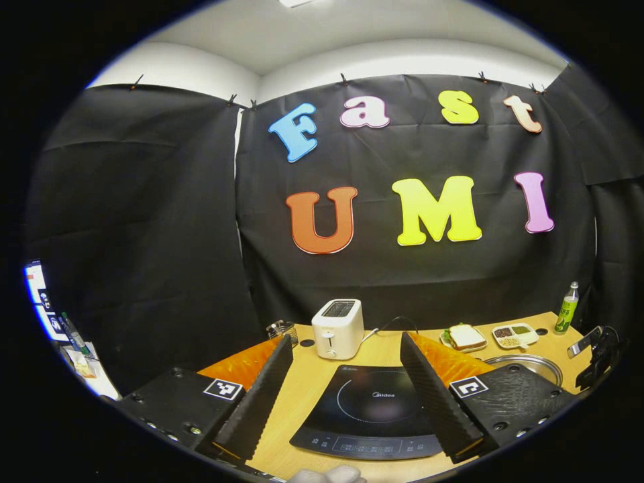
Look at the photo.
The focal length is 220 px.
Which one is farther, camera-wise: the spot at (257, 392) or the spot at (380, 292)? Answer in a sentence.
I think the spot at (380, 292).
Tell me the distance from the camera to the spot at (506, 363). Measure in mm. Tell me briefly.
Close to 292 mm.
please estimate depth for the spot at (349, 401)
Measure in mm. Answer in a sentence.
The camera is 323 mm from the spot at (349, 401).
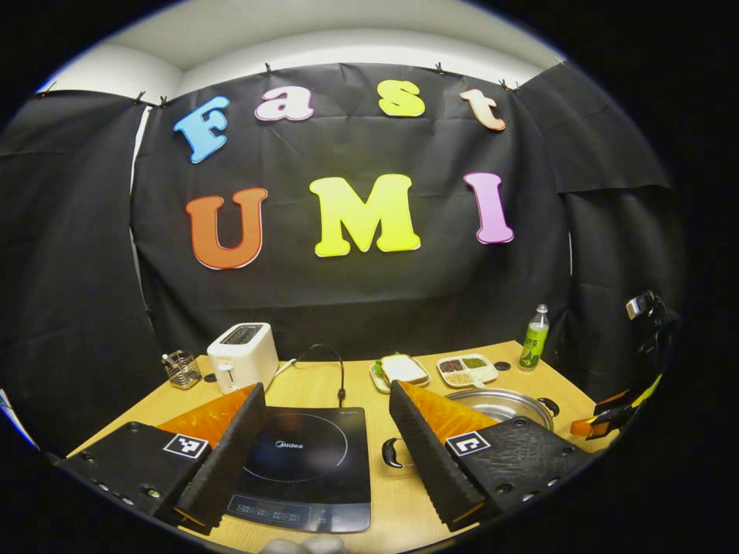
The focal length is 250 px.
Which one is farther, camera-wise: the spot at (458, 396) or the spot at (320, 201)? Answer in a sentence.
I think the spot at (320, 201).
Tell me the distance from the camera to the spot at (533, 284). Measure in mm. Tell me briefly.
Close to 787 mm.
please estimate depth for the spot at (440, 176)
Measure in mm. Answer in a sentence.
The camera is 788 mm from the spot at (440, 176).
